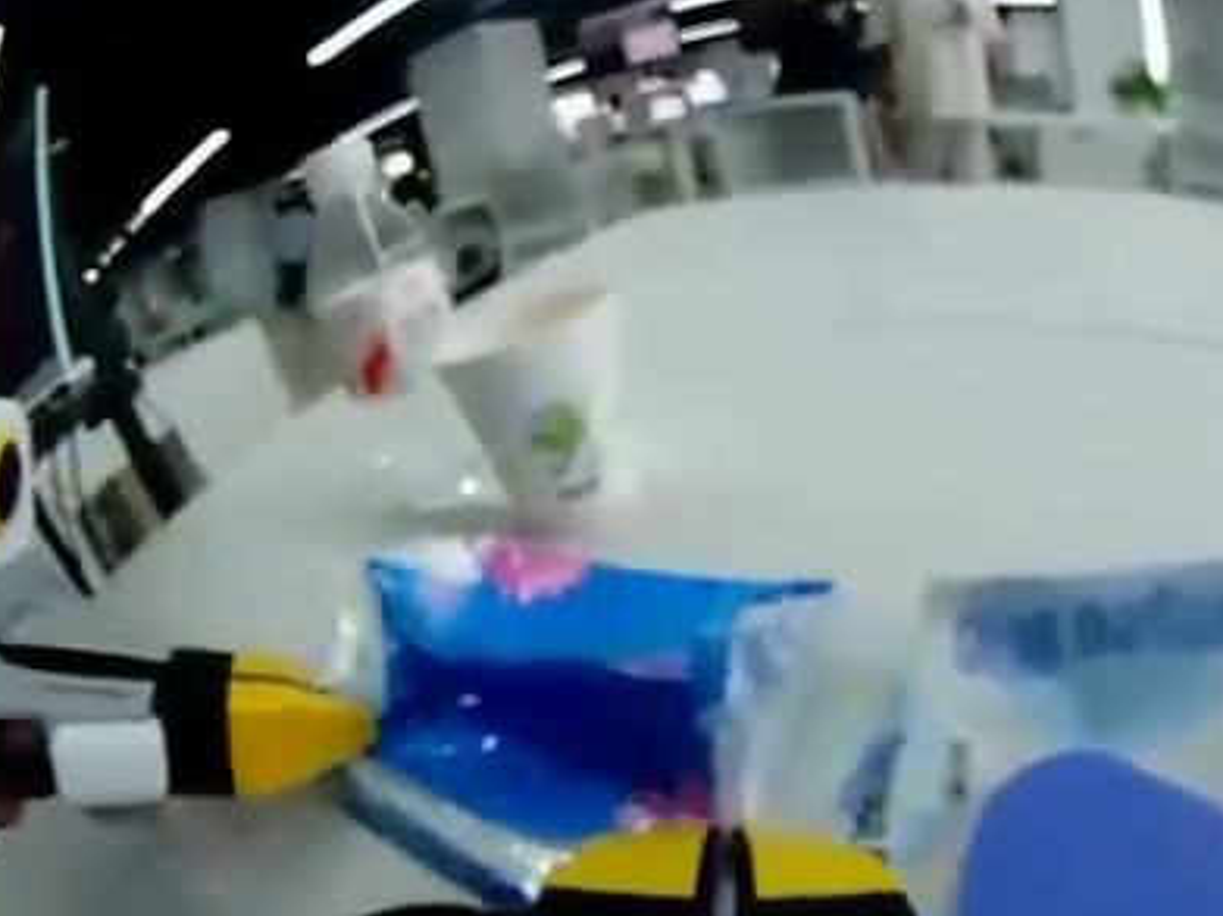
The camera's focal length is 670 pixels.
- If your eyes travel up the frame, which of the blue packet at x=573, y=692 or the blue disc is the final one they meet?
- The blue packet
- If I tell someone to run a cable straight from the camera to one object, which needs less cable, the paper cup or the blue packet at x=573, y=692?
- The blue packet
- Assuming the blue disc and the paper cup were identical in real size, which would cover fewer pixels, the paper cup or the blue disc?
- The paper cup
- Explaining to a person looking back at the camera: is the blue packet at x=573, y=692 on their left or right relative to the blue disc?
- Right
- After a 180-degree roll of the camera about its lens axis, is the blue disc pictured to the left or right of the blue packet at x=573, y=692?
- Left
